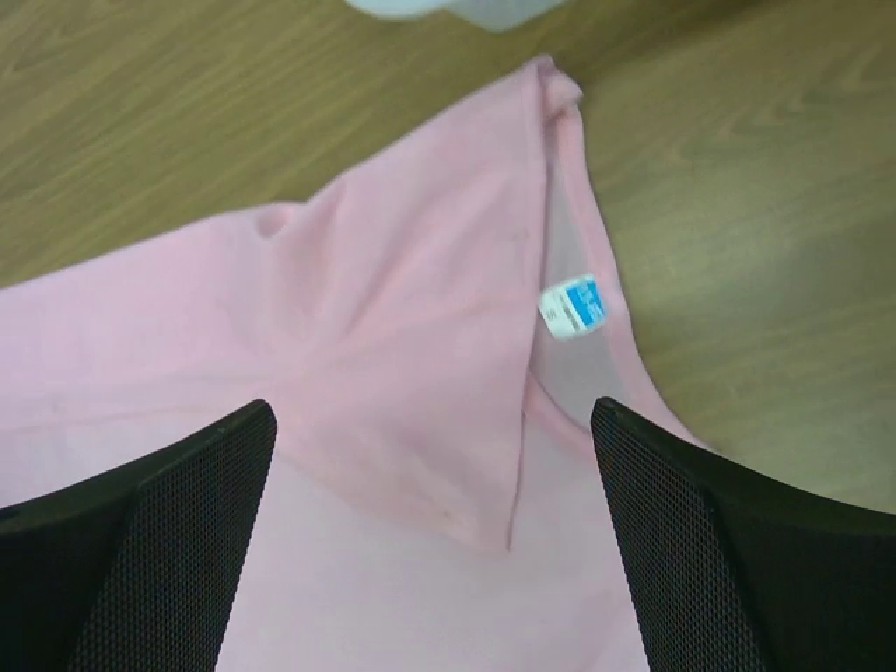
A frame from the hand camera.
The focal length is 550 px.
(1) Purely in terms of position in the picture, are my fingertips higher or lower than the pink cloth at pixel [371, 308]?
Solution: lower
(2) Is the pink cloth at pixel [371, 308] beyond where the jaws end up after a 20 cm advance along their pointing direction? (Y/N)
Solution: N
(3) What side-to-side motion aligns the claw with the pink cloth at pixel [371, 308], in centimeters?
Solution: left by 3.6
